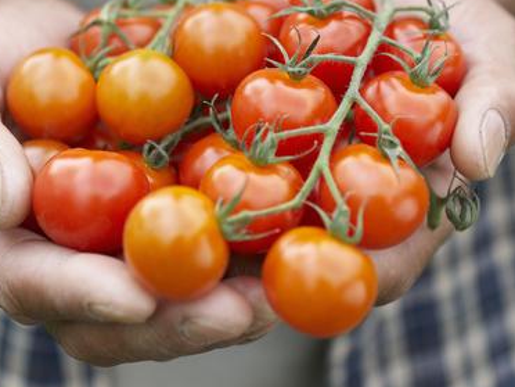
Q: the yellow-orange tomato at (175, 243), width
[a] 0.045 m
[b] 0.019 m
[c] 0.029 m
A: c
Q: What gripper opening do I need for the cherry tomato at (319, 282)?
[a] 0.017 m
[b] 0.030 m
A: b
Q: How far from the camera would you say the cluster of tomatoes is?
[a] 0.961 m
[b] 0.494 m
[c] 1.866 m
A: b
